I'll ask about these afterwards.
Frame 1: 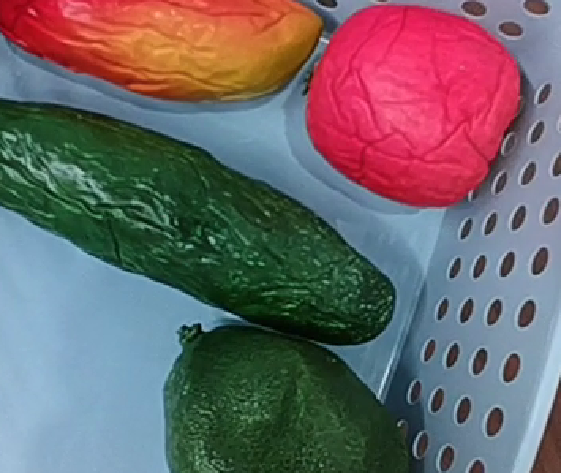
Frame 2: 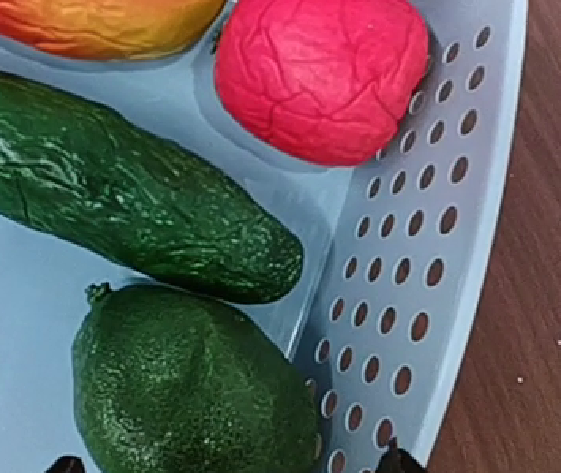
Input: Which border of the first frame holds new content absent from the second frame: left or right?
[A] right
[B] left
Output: B
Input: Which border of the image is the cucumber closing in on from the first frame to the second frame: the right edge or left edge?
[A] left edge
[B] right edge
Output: A
